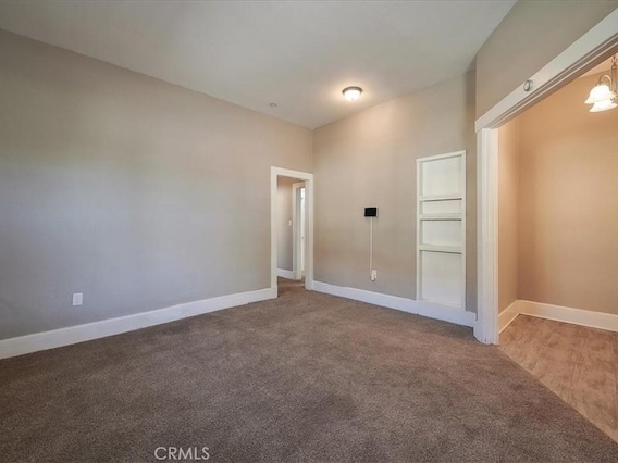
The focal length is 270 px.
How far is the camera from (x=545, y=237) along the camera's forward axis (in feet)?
11.6

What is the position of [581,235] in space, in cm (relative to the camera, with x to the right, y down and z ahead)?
(331, 5, 329)

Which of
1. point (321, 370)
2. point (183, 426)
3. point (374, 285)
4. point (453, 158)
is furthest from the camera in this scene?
point (374, 285)

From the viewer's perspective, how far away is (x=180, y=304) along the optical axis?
3.51 metres

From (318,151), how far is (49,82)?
366 centimetres

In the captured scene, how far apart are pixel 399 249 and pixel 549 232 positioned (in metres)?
1.86

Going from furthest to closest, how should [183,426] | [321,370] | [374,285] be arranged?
[374,285], [321,370], [183,426]

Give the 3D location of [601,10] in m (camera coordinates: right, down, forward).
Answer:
(1.59, -1.21, 1.48)

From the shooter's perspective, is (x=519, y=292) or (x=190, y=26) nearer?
(x=190, y=26)

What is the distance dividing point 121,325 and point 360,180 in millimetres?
3773

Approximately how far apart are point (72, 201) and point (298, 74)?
9.33 ft

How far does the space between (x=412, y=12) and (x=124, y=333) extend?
426 cm

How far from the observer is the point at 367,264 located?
431 centimetres

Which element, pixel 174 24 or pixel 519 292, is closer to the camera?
pixel 174 24

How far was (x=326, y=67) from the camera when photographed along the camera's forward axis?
312cm

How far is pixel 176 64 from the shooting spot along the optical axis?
3032 mm

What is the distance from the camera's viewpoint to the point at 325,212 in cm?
497

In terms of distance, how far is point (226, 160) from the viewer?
3.98 metres

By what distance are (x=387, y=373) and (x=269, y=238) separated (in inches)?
114

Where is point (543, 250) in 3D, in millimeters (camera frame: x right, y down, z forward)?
(3063, 248, 3540)

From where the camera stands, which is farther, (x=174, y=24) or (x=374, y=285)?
(x=374, y=285)

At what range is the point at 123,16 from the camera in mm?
2318

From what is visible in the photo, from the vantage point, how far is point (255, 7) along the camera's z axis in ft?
7.26
